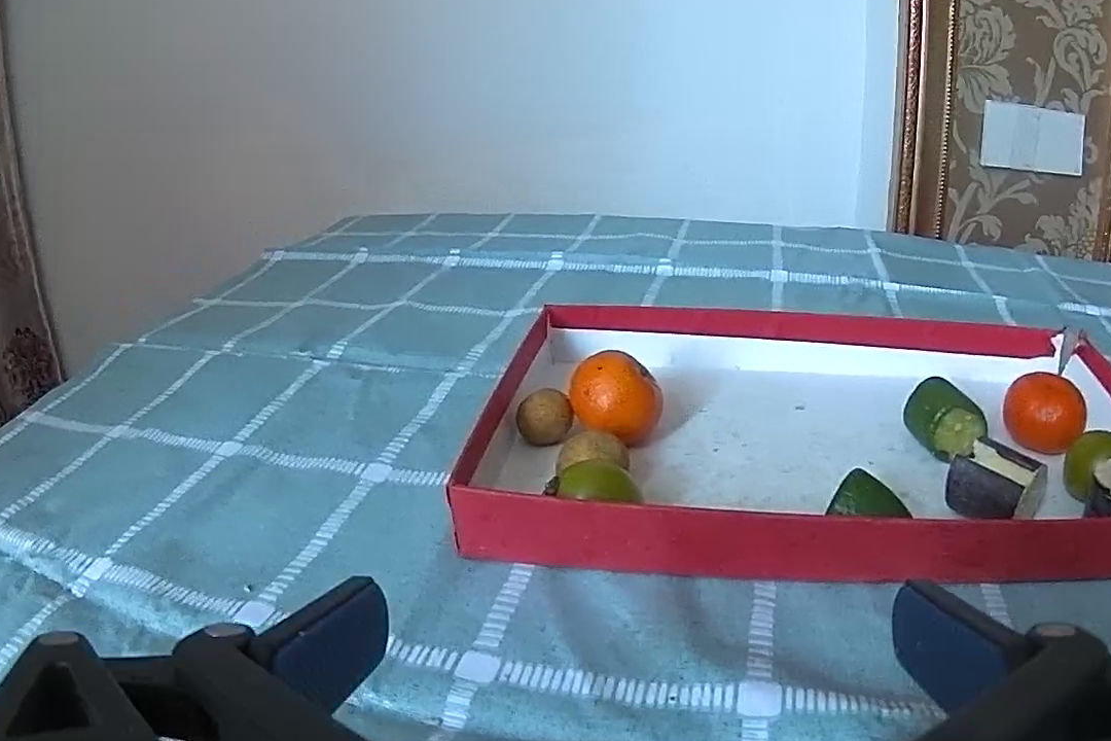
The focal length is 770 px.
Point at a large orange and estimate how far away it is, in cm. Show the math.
Location: (613, 393)
Opposite edges: (572, 375), (660, 413)
Span in the image = sqrt((660 - 572)^2 + (413 - 375)^2) = 96 px
Real span ≈ 4.3 cm
Depth = focal length * real span / span in the image = 770 * 4.3 / 96 = 34.5 cm
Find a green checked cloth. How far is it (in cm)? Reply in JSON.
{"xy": [264, 449], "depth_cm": 35.0}
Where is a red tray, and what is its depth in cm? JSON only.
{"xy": [722, 365], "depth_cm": 42.4}
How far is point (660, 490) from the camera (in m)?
0.321
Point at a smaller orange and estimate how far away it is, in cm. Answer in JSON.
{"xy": [1042, 412], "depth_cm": 33.5}
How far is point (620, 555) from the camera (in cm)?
27.0
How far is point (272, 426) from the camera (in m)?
0.368
